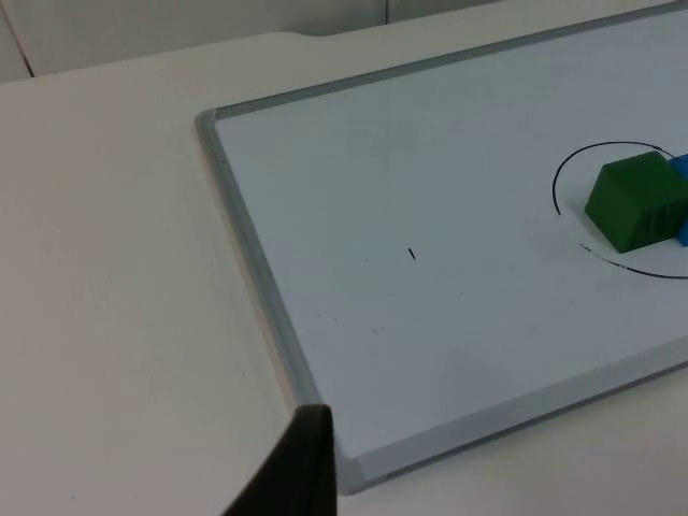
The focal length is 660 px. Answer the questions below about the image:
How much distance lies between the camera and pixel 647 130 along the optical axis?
601 millimetres

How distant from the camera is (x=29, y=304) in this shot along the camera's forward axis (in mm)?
483

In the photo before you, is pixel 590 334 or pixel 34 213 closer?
pixel 590 334

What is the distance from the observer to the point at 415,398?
426mm

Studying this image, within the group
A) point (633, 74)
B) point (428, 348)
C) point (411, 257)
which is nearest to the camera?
point (428, 348)

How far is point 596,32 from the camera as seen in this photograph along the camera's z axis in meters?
0.71

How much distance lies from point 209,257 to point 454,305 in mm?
191

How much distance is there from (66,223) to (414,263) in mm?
283

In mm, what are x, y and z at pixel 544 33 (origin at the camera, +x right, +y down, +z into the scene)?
(210, -252, 711)

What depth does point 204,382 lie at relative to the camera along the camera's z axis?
43.8 cm

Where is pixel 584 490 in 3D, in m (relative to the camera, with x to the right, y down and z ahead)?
(0.137, 0.129, 0.387)

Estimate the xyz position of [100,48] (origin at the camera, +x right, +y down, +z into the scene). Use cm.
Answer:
(-25.6, -22.9, 68.9)

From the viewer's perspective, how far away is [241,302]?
18.98 inches

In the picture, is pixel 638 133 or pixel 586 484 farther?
pixel 638 133

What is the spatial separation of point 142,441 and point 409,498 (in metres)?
0.17

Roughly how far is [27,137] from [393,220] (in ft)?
1.15

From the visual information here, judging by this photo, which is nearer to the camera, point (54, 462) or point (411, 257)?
point (54, 462)

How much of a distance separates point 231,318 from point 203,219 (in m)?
0.11

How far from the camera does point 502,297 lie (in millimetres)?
478

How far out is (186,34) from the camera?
2.335ft

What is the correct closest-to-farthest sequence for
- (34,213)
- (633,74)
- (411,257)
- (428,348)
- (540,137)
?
(428,348) → (411,257) → (34,213) → (540,137) → (633,74)

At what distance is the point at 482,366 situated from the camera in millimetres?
441
